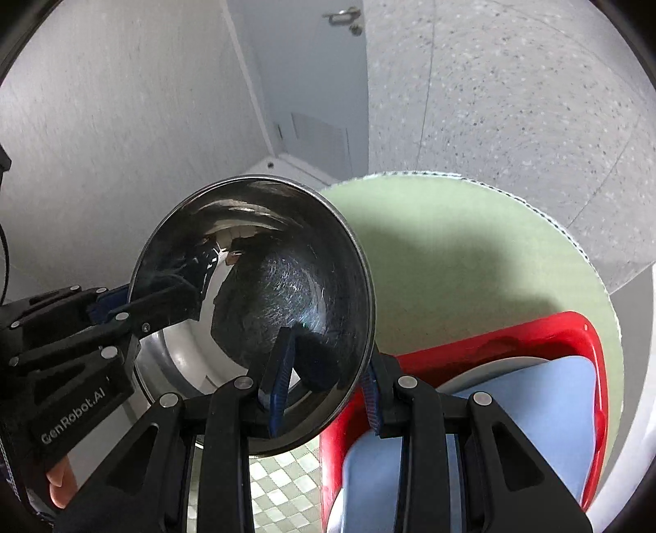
I want to know how far the red plastic tray at 533,332 is from the camera. Tell me briefly.
=> It's roughly 11.3 cm from the lens.
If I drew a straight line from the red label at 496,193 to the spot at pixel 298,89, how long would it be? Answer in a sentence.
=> I can't tell, because I don't see any red label.
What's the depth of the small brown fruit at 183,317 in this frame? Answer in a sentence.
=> I can't answer that: there isn't a small brown fruit in the photo.
